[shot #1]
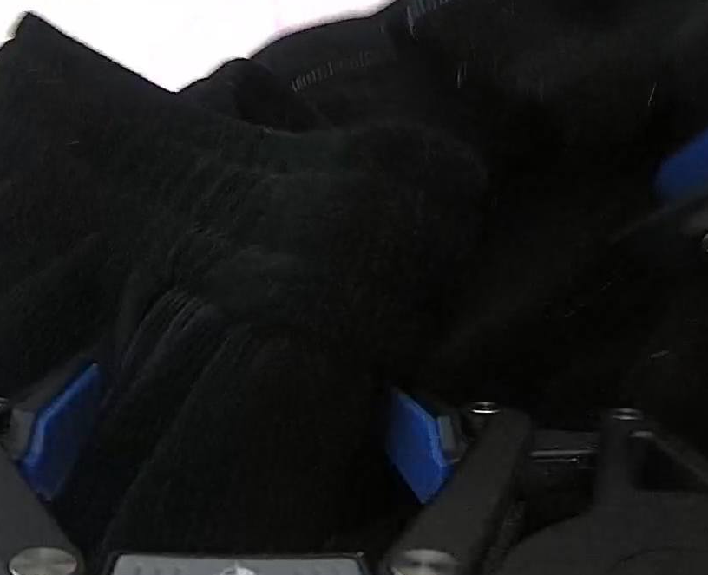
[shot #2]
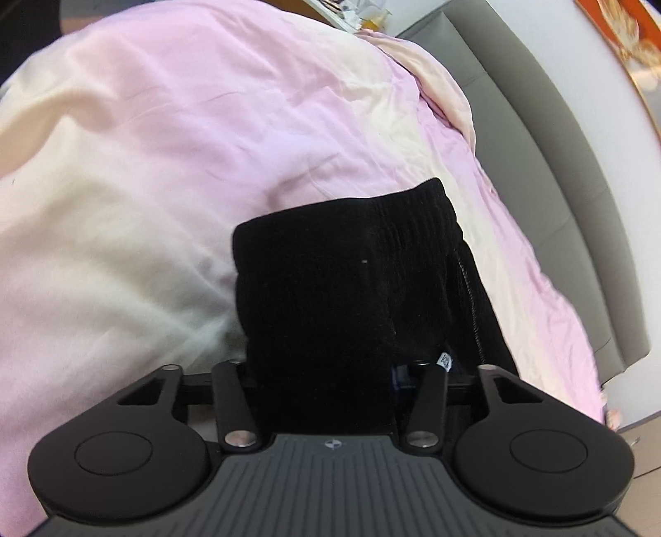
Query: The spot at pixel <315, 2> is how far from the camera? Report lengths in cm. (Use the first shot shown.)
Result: 41.5 centimeters.
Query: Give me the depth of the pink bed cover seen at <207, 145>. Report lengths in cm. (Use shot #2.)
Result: 15.9 centimeters.
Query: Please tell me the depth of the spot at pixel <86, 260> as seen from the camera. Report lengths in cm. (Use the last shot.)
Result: 9.0 centimeters.
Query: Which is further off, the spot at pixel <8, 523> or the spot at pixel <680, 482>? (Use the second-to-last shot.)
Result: The spot at pixel <680, 482>.
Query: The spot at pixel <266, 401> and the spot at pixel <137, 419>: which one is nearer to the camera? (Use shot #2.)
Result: The spot at pixel <137, 419>.
